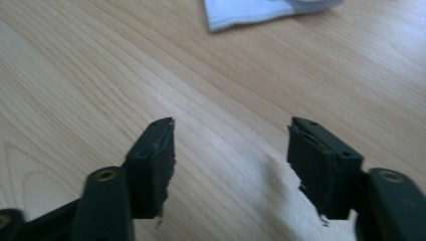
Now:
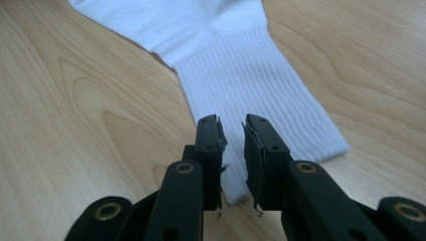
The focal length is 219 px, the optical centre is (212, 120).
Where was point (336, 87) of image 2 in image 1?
hidden
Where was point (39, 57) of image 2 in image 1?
out of view
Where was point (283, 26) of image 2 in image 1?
[277, 106]
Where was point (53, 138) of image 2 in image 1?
out of view
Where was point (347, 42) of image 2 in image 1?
[345, 127]
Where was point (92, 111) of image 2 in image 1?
hidden
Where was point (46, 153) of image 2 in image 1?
out of view
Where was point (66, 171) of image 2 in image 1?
out of view
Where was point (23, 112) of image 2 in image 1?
out of view
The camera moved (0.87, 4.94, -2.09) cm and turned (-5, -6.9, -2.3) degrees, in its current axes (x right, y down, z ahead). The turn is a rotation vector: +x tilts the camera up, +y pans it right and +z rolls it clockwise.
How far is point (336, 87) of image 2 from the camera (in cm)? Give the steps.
Same point in image 1: hidden, so can't triangulate
Estimated depth ≈ 13.6 cm
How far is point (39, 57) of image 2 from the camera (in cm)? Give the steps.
Same point in image 1: out of view, so can't triangulate
Estimated depth ≈ 18.5 cm
